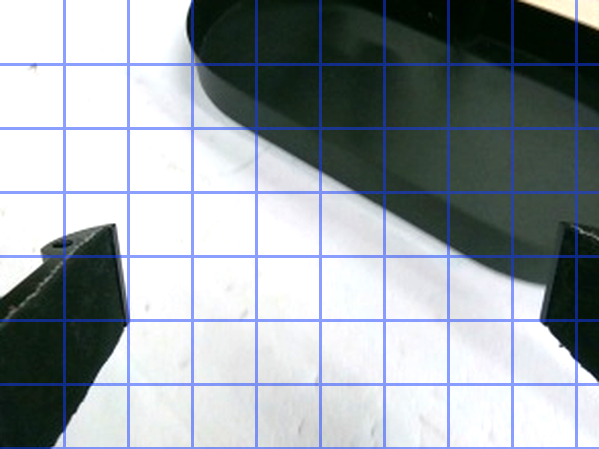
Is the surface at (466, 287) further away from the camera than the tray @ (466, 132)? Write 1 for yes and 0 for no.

0

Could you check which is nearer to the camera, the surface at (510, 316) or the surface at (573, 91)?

The surface at (510, 316)

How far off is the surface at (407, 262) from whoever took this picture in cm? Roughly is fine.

About 21 cm

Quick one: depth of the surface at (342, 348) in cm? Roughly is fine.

About 19 cm

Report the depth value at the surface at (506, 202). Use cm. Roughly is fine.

About 22 cm

